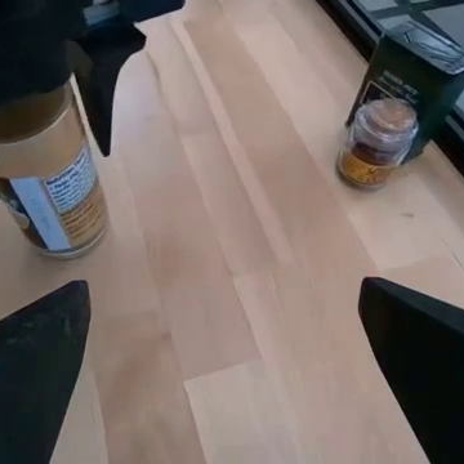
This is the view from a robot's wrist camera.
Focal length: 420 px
(1) What horizontal direction, left or right, takes the white label at (x=43, y=213) to the dark green blocky tin at (x=418, y=74) in this picture?
Solution: right
(2) Hey, can you tell whether the small round orange-filled jar at (x=375, y=145) is left or right of the gripper in this picture?
Solution: right
(3) Is the dark green blocky tin at (x=418, y=74) located up or down from the white label at (x=43, y=213), as seen in the picture?
Solution: up
(4) As seen in the frame, should the small round orange-filled jar at (x=375, y=145) be carried up or down to reach the dark green blocky tin at (x=418, y=74)?
Solution: up
